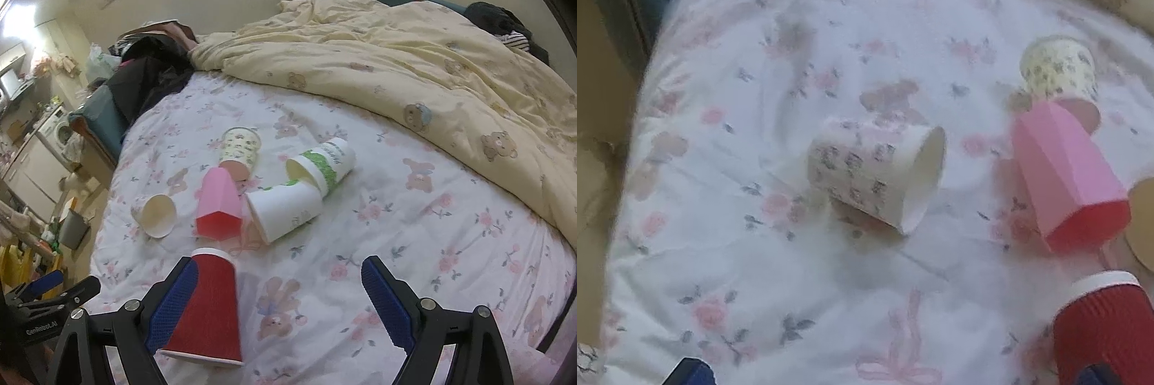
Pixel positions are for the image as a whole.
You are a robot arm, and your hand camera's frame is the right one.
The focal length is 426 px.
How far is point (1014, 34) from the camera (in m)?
0.41
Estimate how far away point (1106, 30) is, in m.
0.42
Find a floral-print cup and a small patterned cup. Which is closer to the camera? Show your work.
Floral-print cup: at (874, 170), depth ≈ 24.1 cm
Small patterned cup: at (1060, 73), depth ≈ 30.0 cm
Comparison: 24.1 < 30.0
Closer: floral-print cup
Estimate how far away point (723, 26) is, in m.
0.38
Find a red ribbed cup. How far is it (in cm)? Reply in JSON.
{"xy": [1130, 338], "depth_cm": 18.6}
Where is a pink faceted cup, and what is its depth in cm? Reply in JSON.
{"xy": [1067, 177], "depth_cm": 24.7}
